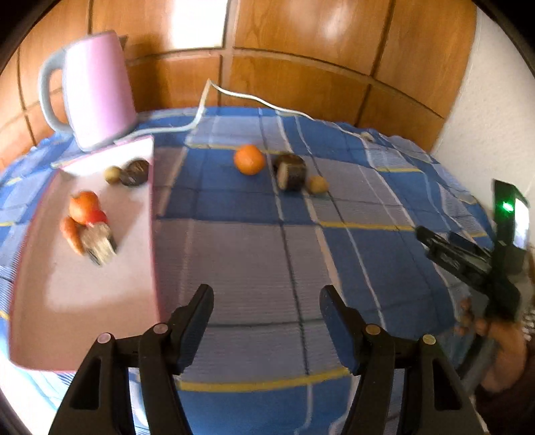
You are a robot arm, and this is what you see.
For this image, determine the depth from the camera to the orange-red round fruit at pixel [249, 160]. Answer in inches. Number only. 9.7
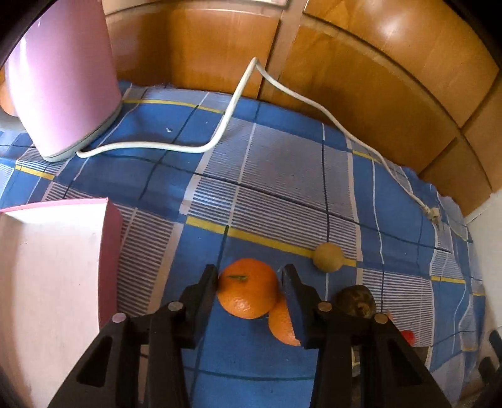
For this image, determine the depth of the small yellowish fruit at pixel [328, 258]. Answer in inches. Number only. 5.7
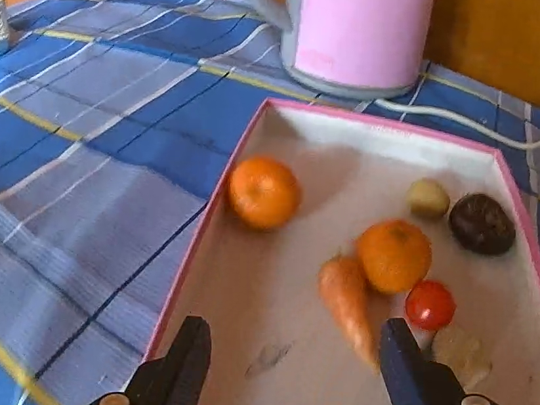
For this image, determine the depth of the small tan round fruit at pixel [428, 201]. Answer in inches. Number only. 9.8
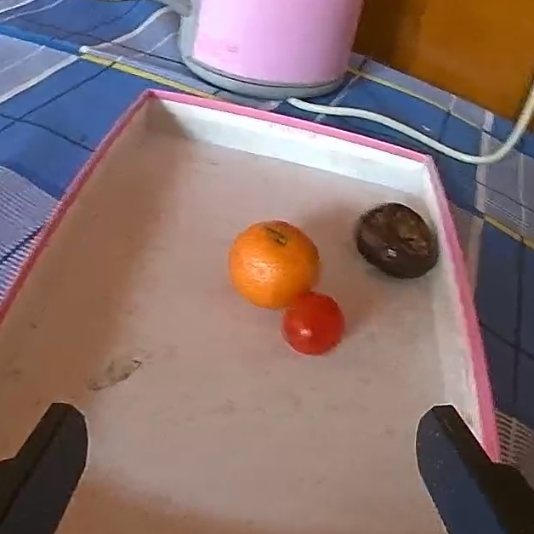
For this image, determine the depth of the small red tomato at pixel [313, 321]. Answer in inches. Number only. 8.3
